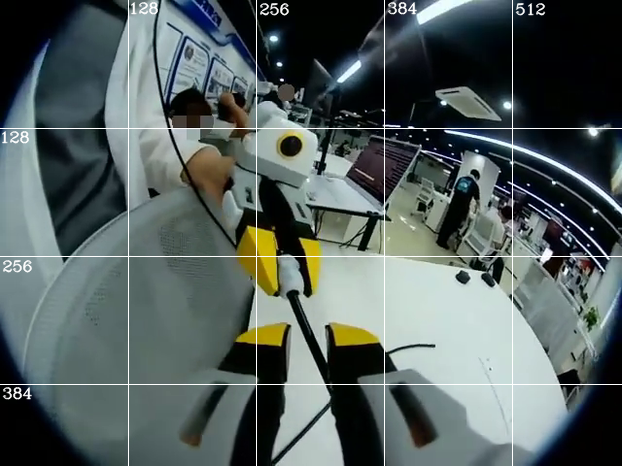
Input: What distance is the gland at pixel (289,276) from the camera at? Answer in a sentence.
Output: From where the picture was taken, the gland at pixel (289,276) is about 136 millimetres away.
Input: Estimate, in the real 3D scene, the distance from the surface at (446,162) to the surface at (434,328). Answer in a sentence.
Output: The distance separating the surface at (446,162) and the surface at (434,328) is roughly 6179 millimetres.
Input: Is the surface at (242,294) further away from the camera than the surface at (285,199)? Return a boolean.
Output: True
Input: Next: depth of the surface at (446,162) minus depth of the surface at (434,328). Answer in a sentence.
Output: Taking the surface at (434,328) as the reference, the surface at (446,162) is farther away by 4379 millimetres.
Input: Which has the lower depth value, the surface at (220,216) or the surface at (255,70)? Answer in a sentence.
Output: Of the surface at (220,216) and the surface at (255,70), nearest the camera position is the surface at (220,216).
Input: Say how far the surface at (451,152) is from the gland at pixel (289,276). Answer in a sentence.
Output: The distance of the surface at (451,152) from the gland at pixel (289,276) is about 6586 millimetres.
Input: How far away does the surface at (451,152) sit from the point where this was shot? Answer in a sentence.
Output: Along the camera's viewing axis, the surface at (451,152) is 4630 millimetres out.
